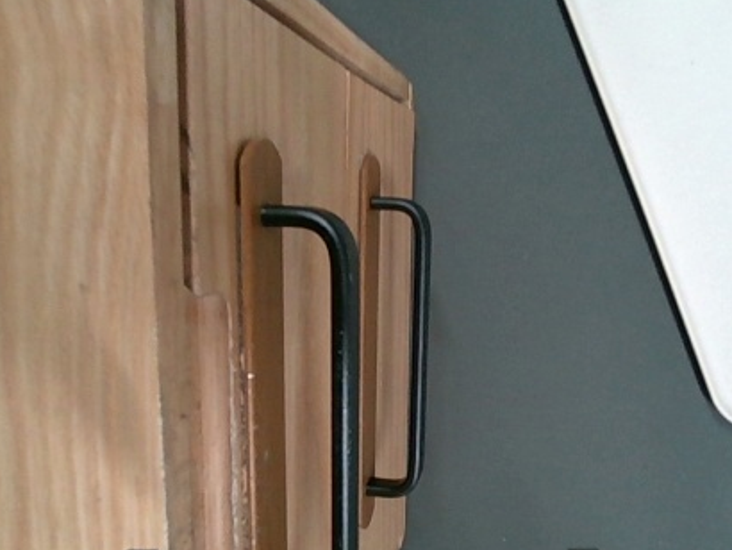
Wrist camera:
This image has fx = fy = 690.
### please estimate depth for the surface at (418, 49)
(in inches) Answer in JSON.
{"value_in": 19.0}

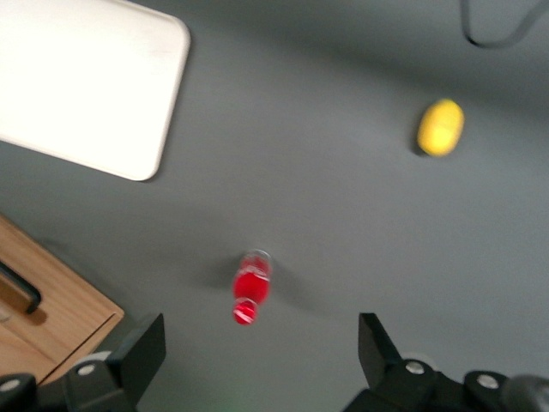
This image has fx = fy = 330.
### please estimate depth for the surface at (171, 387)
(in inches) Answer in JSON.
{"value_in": 25.4}

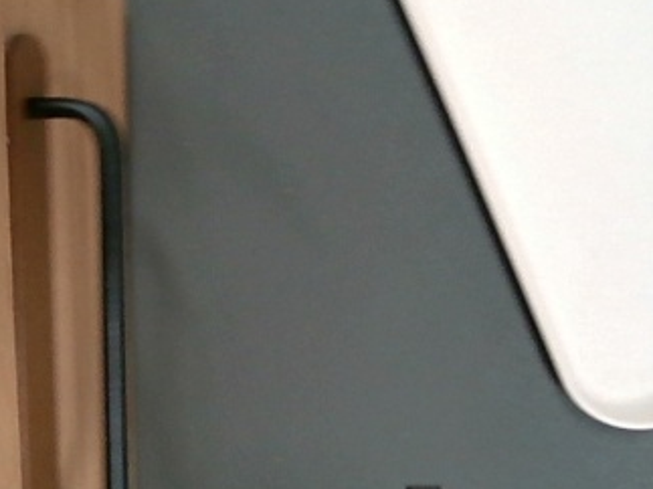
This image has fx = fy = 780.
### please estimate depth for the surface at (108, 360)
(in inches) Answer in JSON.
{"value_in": 10.4}

